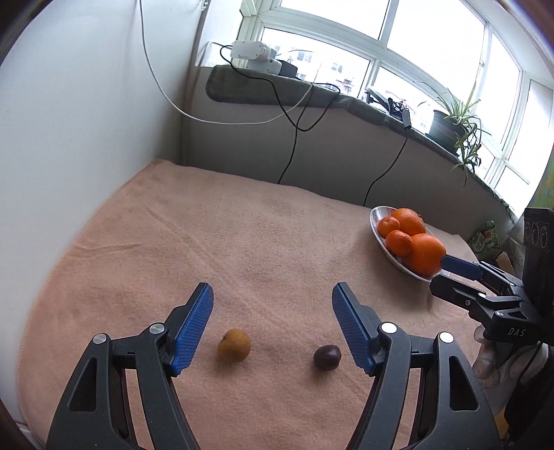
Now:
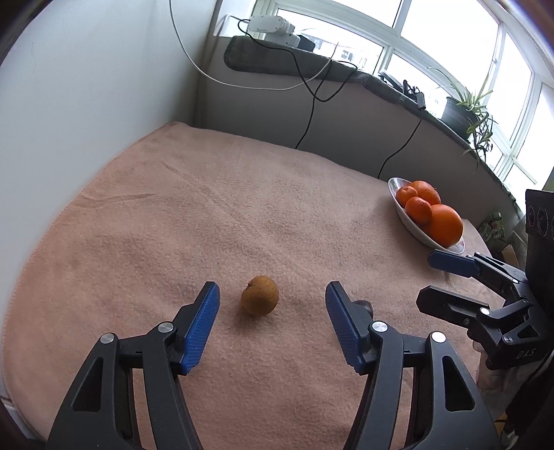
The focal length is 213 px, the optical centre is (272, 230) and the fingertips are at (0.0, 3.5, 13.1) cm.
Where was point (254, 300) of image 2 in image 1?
[228, 351]
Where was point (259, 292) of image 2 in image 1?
[232, 345]
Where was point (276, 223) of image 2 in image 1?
[253, 270]
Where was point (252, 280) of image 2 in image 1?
[227, 333]
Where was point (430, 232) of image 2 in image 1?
[411, 264]
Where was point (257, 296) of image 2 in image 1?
[230, 349]
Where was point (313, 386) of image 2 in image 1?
[283, 420]
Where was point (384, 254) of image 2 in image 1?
[361, 292]
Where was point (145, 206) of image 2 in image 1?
[133, 258]
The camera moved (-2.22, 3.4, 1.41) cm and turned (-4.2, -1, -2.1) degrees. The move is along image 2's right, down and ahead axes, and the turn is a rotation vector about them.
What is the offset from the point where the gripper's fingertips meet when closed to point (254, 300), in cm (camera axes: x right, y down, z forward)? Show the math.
Same point in image 1: (228, 351)
Lens distortion: too large to triangulate
Depth ≈ 13.2 cm
Right of the camera ≈ -1.2 cm
Down from the camera ≈ 4.5 cm
From the fingertips = (right, down, depth) - fingertips = (-1.2, 4.5, 13.2) - (0.0, 3.5, 13.1) = (-1.2, 1.0, 0.1) cm
Would the fingertips close on that exact spot? maybe
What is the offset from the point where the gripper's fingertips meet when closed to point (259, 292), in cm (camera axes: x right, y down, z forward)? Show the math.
Same point in image 1: (232, 345)
Lens distortion: too large to triangulate
Depth ≈ 13.3 cm
Right of the camera ≈ -0.9 cm
Down from the camera ≈ 4.0 cm
From the fingertips = (right, down, depth) - fingertips = (-0.9, 4.0, 13.3) - (0.0, 3.5, 13.1) = (-0.9, 0.5, 0.2) cm
Would the fingertips close on that exact spot? yes
